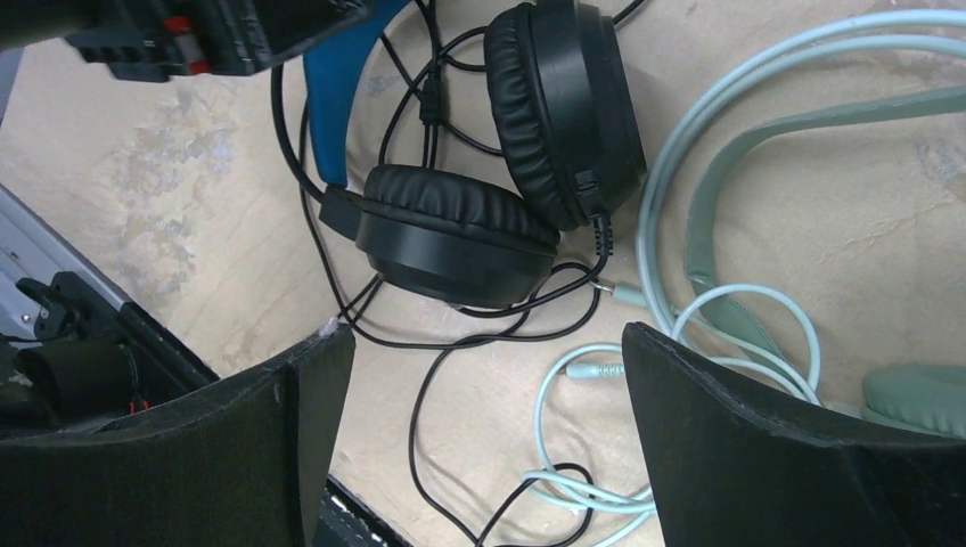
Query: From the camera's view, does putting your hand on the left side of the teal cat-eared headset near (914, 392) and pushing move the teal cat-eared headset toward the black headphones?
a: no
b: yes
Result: a
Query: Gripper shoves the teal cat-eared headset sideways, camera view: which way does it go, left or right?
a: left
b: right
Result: b
